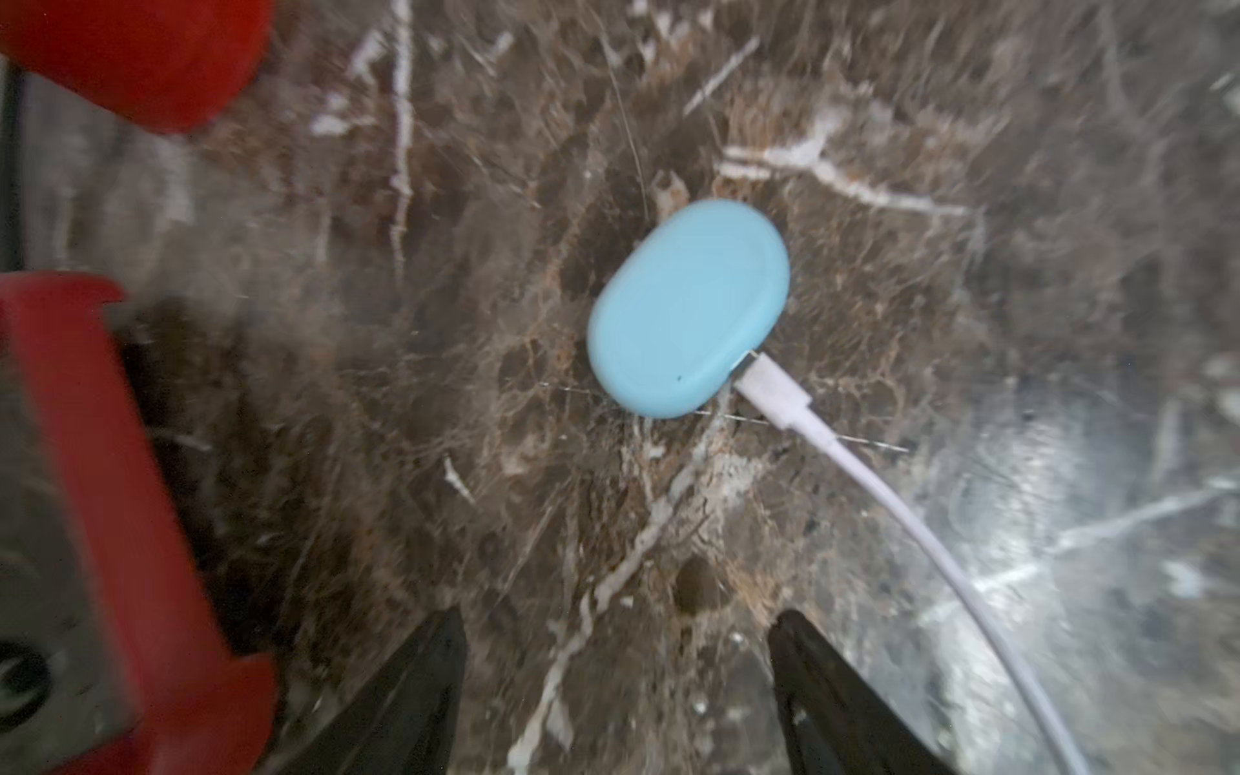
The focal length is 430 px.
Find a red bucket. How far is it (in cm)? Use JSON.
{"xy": [157, 60], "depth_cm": 15.6}
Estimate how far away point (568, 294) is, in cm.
14.3
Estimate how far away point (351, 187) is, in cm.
16.2
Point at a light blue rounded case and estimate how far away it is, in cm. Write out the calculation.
Position in the image: (691, 302)
Endpoints: (609, 393), (768, 220)
Size in pixels = sqrt((768 - 609)^2 + (393 - 220)^2) = 235 px
Physical size: about 5.8 cm
Depth = focal length * physical size / size in pixels = 430 * 5.8 / 235 = 10.6 cm
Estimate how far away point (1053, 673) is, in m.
0.11
